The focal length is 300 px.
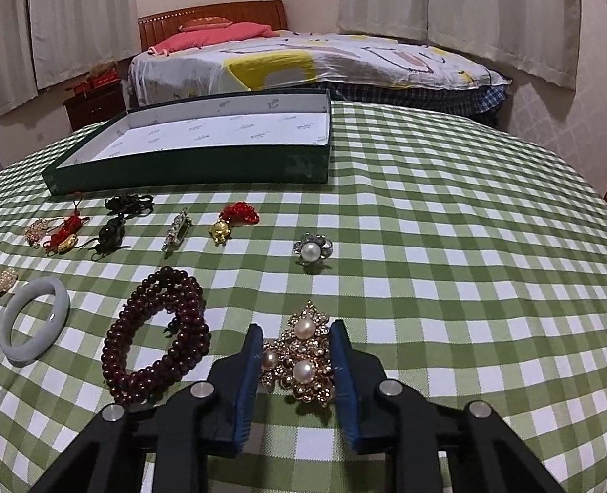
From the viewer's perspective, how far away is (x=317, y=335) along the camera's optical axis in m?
0.13

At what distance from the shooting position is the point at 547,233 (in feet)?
0.66

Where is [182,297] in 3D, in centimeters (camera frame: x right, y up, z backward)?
(-6.4, -2.6, -14.7)

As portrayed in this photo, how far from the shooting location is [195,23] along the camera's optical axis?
168.2 cm

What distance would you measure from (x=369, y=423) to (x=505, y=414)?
9.3 centimetres

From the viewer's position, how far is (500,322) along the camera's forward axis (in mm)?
140

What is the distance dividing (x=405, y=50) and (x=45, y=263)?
1351 millimetres

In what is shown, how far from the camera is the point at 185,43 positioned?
1.61 metres

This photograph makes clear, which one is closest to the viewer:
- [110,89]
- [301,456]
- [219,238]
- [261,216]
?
[301,456]

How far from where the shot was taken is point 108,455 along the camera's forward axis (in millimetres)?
44

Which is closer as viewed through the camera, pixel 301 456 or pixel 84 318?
pixel 301 456

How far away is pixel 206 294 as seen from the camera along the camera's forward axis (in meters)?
0.16

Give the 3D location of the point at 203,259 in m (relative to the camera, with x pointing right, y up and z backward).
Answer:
(-0.063, -0.008, -0.180)

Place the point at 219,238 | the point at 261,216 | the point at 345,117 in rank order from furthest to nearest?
the point at 345,117 > the point at 261,216 > the point at 219,238

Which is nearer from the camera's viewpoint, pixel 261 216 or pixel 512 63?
pixel 261 216

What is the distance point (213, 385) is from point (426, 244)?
0.16m

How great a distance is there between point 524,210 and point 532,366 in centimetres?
17.2

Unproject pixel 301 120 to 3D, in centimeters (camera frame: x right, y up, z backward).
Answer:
(-0.2, 16.3, -36.6)

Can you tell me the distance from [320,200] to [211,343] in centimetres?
13.6

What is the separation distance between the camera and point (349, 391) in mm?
75

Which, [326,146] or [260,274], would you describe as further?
[326,146]

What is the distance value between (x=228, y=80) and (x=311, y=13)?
2.26 metres

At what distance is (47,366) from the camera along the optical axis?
115mm
